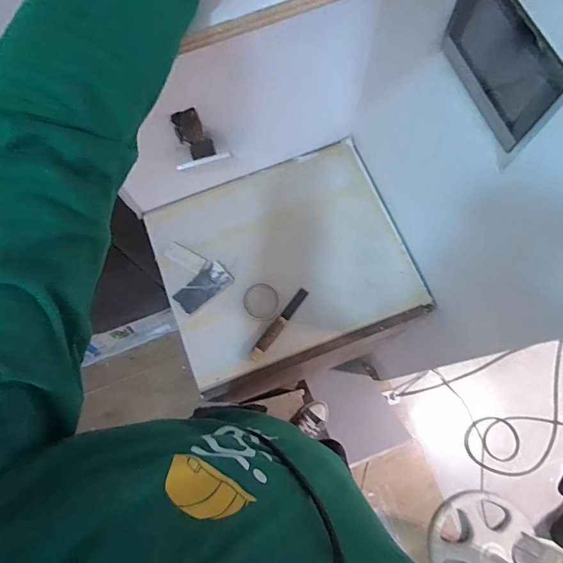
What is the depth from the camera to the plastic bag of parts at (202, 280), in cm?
100.6
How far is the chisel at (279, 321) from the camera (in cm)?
98.2
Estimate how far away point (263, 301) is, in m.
0.986
